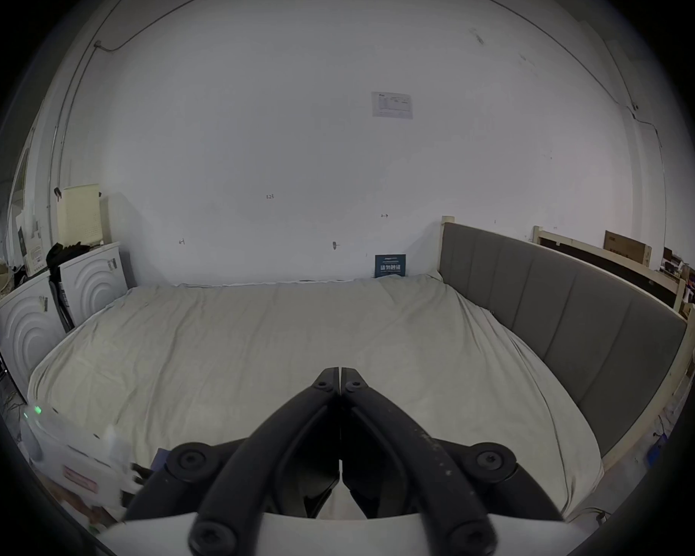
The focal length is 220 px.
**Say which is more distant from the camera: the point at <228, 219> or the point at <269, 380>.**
point at <228, 219>

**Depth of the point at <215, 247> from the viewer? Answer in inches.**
43.5

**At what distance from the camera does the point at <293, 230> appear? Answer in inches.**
43.6

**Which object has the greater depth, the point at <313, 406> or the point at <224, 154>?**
point at <224, 154>

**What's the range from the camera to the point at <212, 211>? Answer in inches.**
40.9

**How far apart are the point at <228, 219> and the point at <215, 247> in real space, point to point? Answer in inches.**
7.4

